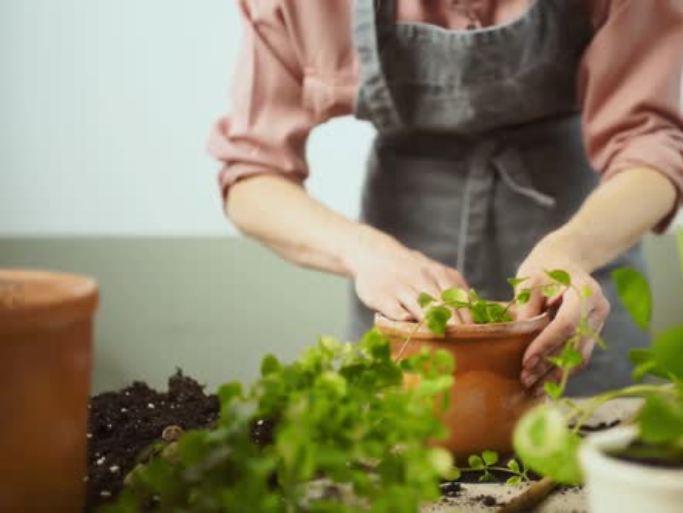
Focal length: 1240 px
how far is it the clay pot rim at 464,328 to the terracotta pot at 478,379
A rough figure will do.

About 5 centimetres.

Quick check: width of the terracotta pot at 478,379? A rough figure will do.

About 13 centimetres across.

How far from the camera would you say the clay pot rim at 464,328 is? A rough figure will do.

113 centimetres, roughly.

